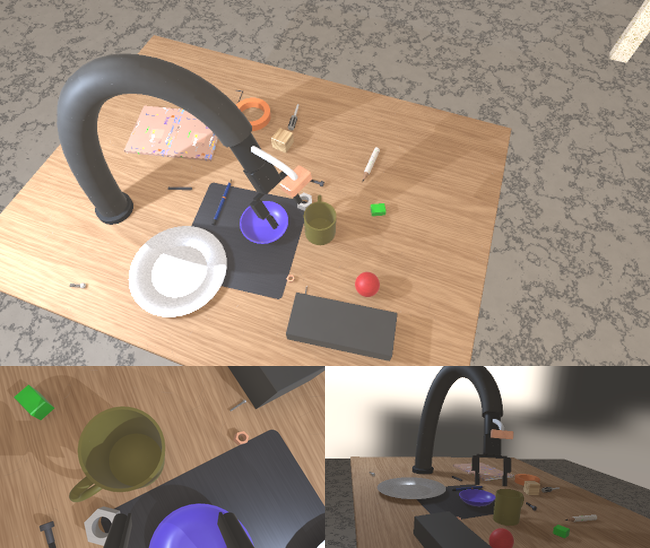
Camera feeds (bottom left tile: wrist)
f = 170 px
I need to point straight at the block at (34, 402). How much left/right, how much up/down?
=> left 17.7 cm / up 8.4 cm
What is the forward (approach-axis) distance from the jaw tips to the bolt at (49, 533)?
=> 4.9 cm
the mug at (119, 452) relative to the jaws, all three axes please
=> left 6.7 cm / up 2.0 cm / forward 10.4 cm
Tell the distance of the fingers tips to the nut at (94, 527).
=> 12.0 cm
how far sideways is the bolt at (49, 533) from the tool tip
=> left 14.9 cm
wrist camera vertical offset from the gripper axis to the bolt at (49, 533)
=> down 6.5 cm
